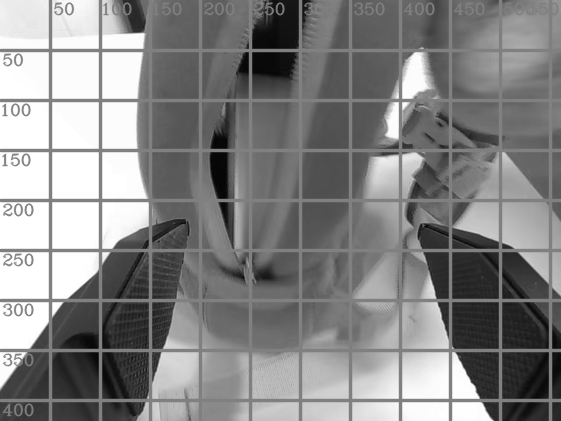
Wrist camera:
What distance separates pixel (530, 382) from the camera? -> approx. 60 mm
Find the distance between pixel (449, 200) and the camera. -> approx. 199 mm
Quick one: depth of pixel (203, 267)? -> approx. 134 mm
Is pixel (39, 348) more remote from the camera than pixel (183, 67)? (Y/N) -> N
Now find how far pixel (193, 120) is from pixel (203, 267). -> approx. 59 mm
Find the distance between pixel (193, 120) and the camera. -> approx. 100 mm
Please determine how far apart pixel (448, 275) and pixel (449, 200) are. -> approx. 125 mm
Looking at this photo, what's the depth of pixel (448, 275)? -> approx. 89 mm
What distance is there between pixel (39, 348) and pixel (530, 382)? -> approx. 84 mm
